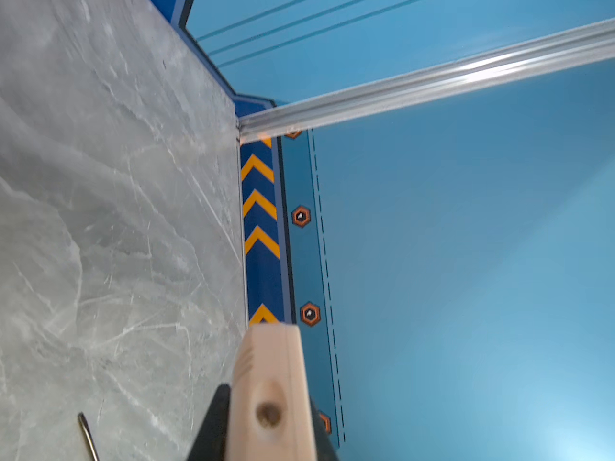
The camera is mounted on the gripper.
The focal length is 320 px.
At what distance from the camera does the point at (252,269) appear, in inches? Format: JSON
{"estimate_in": 28.6}

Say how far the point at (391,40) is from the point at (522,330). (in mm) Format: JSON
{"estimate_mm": 520}

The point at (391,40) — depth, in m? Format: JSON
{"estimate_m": 0.578}

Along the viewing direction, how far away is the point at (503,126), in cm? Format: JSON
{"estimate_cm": 66.8}

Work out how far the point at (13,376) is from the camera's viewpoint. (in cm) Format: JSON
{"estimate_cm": 20.1}

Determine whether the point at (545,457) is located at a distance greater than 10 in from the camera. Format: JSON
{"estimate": true}

